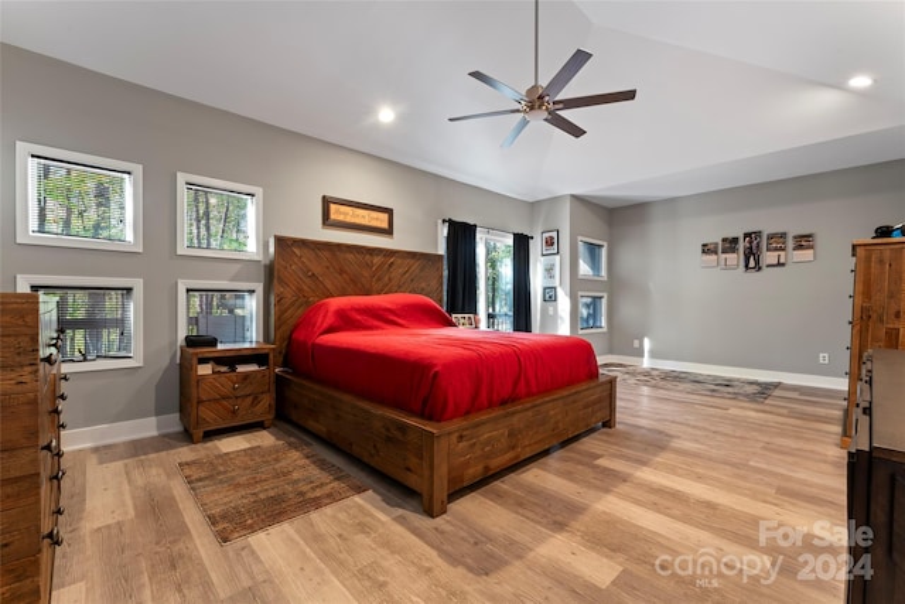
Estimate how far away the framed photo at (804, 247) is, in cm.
513.7
